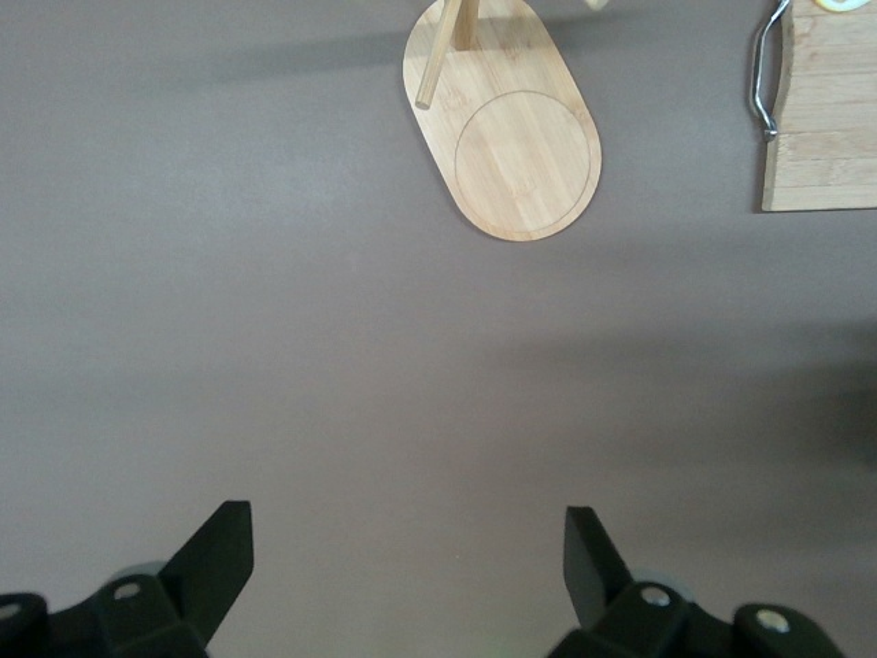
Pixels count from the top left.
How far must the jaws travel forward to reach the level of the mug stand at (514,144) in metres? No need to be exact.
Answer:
approx. 0.32 m
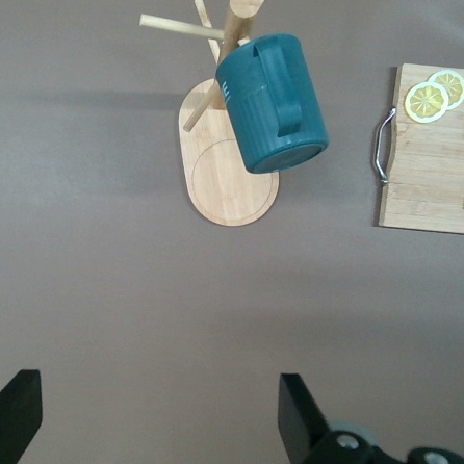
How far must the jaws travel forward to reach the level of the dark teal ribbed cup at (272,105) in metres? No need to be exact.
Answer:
approx. 0.17 m
